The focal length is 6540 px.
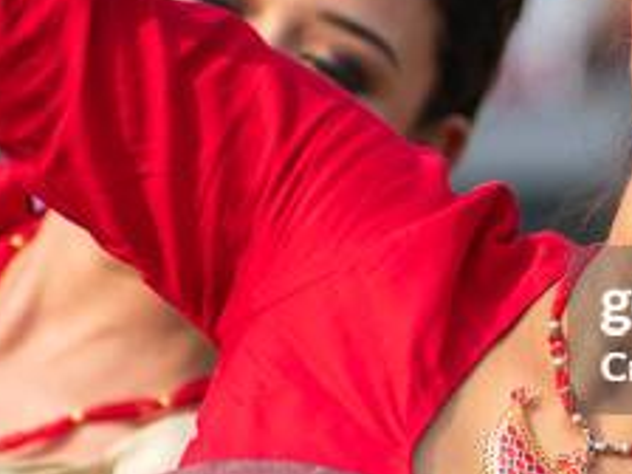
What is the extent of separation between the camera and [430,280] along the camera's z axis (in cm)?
539

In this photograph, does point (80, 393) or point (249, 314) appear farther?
point (80, 393)

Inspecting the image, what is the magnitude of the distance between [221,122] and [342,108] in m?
0.16

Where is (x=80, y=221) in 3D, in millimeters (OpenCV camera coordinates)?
(-205, -14, 5699)

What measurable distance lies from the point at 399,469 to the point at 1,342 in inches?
59.3

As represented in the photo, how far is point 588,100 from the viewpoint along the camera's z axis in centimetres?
833

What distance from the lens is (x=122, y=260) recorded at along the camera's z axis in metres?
6.06

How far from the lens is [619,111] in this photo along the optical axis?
6.19m

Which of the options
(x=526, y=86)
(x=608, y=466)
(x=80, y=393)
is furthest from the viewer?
(x=526, y=86)

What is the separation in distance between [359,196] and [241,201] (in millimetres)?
104

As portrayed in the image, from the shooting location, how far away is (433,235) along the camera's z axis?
17.9 ft

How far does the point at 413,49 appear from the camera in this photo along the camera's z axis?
6997mm

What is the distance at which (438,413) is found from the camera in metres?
5.30

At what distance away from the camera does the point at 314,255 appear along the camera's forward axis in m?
5.51

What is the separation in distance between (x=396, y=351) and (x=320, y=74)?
3.28 feet

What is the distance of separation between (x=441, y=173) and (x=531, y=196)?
8391 mm

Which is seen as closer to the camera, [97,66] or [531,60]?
[97,66]

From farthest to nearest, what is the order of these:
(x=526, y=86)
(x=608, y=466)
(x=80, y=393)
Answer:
(x=526, y=86) → (x=80, y=393) → (x=608, y=466)

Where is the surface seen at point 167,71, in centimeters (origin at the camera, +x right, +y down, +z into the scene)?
(-13, -14, 554)

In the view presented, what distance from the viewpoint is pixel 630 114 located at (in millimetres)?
5933

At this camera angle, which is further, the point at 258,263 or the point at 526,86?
the point at 526,86

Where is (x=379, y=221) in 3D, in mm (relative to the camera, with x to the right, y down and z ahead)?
(54, -13, 5524)

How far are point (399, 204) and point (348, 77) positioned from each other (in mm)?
1350
